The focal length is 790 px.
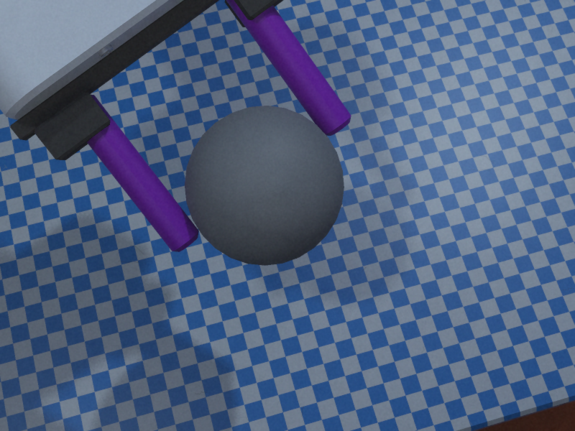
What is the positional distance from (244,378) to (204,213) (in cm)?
13.5

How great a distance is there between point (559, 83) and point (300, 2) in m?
0.151

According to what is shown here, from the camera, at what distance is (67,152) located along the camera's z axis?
0.261 m

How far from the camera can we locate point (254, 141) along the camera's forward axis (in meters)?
0.259

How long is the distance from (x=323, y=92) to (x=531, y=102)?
194mm

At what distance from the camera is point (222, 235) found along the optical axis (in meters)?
0.266

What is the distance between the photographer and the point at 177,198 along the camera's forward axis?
40.7cm

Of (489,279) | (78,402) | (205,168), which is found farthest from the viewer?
(489,279)

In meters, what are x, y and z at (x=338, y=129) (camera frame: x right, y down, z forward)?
(0.018, -0.030, 0.281)

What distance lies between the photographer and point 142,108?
42.4 cm

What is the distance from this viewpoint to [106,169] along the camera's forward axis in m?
0.412

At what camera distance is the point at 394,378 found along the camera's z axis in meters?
0.377

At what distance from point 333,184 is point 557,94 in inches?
8.57

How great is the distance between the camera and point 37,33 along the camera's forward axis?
9.46 inches

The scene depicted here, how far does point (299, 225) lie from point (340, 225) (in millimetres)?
143

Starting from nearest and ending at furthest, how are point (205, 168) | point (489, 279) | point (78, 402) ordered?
point (205, 168)
point (78, 402)
point (489, 279)

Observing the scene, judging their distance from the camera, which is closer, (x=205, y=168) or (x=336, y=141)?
(x=205, y=168)

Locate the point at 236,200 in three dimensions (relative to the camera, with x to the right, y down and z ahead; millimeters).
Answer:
(-16, -5, 257)

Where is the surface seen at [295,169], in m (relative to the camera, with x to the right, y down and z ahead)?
(0.002, -0.015, 0.258)

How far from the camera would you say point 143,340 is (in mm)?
381

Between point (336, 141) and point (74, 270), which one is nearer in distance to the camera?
point (74, 270)

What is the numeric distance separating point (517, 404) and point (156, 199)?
0.680 ft

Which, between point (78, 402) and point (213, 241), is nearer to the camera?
point (213, 241)
